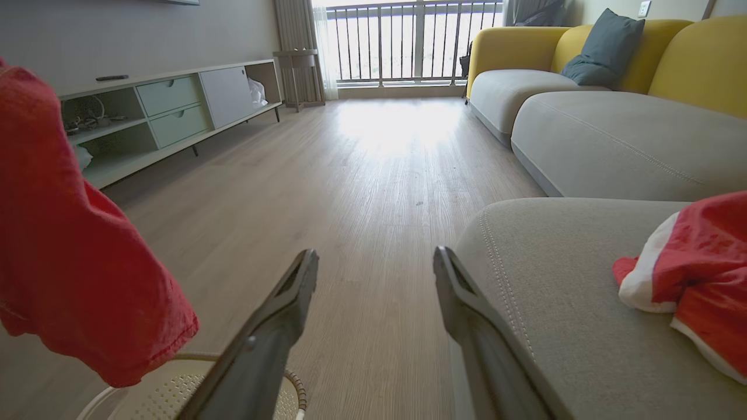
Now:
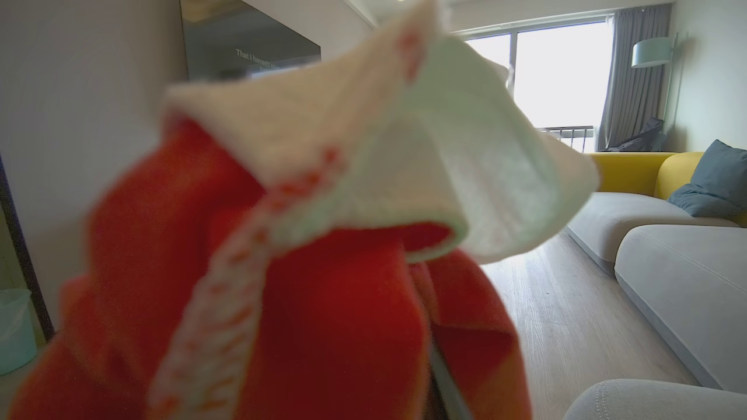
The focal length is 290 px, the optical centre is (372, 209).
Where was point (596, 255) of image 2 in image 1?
[497, 130]
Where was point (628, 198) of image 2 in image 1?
[527, 73]
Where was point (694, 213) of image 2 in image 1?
[580, 82]
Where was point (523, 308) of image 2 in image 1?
[433, 182]
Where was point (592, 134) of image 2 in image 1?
[501, 8]
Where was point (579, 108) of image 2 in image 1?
out of view
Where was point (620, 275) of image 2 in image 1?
[515, 143]
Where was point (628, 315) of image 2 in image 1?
[519, 176]
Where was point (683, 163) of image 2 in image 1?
[577, 36]
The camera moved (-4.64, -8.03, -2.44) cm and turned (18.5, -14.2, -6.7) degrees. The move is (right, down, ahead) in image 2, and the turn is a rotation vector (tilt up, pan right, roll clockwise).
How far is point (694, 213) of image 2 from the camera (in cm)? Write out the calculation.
Same point in image 1: (580, 82)
Lens distortion: too large to triangulate
Depth by eye ≈ 128.1 cm
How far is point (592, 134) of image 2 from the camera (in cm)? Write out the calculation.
Same point in image 1: (501, 8)
Lens distortion: small
Corrected for the turn = (501, 8) rotated by (-18.5, 14.2, 6.7) degrees = (589, 125)
Disparity in y = 125 - 134 = -9 px, too small to triangulate
Depth by eye ≈ 293.9 cm
